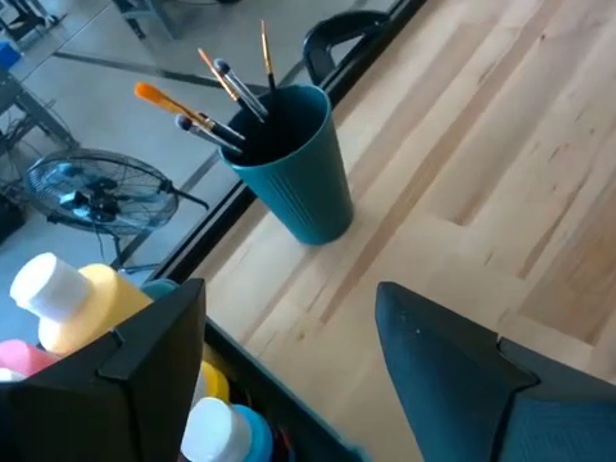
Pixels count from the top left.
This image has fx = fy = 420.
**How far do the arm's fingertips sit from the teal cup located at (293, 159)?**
Approximately 160 millimetres

